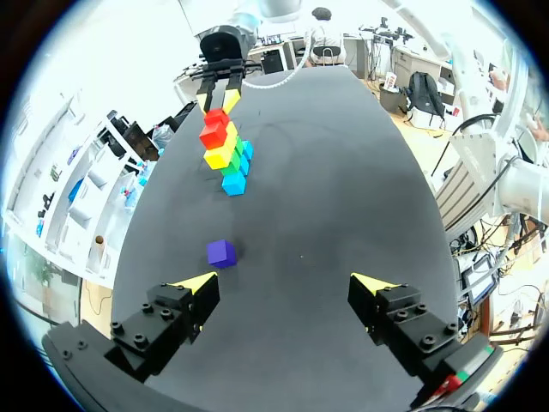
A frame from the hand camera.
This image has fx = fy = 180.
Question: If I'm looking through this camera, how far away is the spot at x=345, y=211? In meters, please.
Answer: Approx. 0.255 m.

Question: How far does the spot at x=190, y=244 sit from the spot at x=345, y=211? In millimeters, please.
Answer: Approx. 263 mm.

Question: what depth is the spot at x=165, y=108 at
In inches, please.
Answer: Approx. 77.0 in.

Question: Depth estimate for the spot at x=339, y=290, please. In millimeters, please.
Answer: Approx. 203 mm.

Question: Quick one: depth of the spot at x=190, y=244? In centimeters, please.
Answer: Approx. 28.3 cm.

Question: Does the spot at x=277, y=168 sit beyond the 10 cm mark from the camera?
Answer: Yes.

